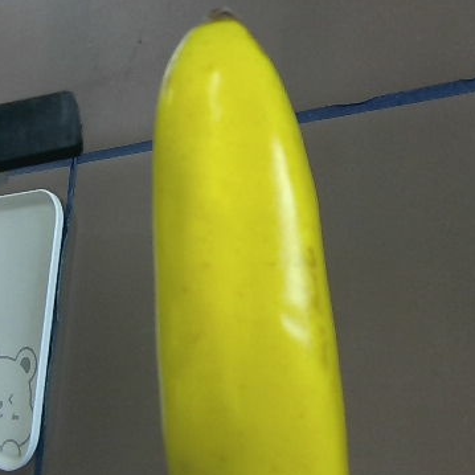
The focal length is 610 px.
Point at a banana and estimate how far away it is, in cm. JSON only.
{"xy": [253, 421], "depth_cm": 11.7}
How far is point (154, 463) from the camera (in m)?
0.481
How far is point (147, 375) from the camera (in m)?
0.504
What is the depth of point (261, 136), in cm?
13.8
